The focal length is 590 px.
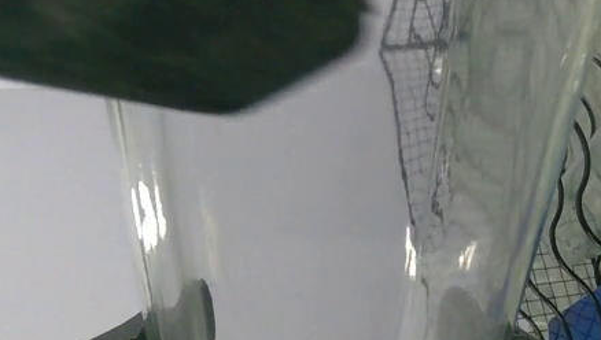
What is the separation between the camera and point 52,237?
26.94 inches

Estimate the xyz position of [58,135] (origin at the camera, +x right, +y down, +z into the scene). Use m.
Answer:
(-0.291, -0.040, 0.757)

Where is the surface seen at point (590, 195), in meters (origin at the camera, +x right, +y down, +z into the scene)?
(0.249, 0.021, 0.485)

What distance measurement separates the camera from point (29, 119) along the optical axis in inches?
30.23

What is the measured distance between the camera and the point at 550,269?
55.9 cm

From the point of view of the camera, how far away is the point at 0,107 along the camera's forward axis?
777mm

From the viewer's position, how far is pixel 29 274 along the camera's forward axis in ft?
2.17

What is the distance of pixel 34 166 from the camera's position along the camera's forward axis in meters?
0.73

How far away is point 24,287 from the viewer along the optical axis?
65.4cm

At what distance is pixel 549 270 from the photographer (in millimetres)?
563

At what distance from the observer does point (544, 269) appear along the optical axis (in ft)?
1.89
